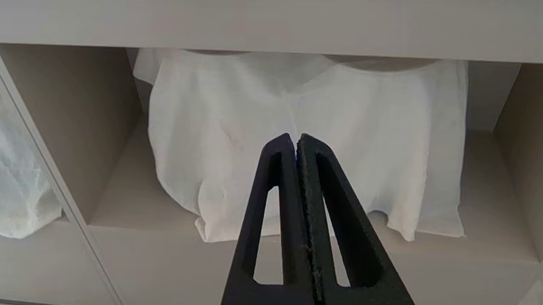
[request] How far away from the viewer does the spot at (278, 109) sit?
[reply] About 72.5 cm from the camera.
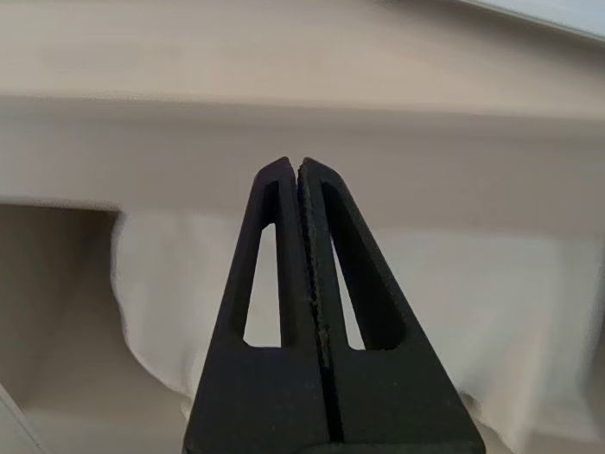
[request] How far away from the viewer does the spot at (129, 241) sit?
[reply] About 57.4 cm from the camera.
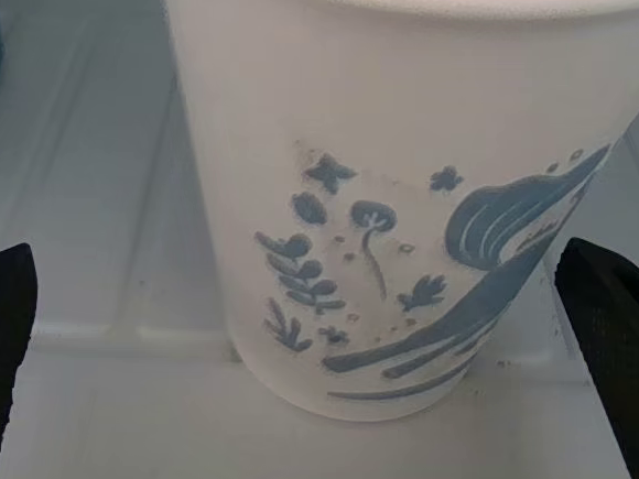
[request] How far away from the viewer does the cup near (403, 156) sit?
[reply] About 8.2 cm from the camera.
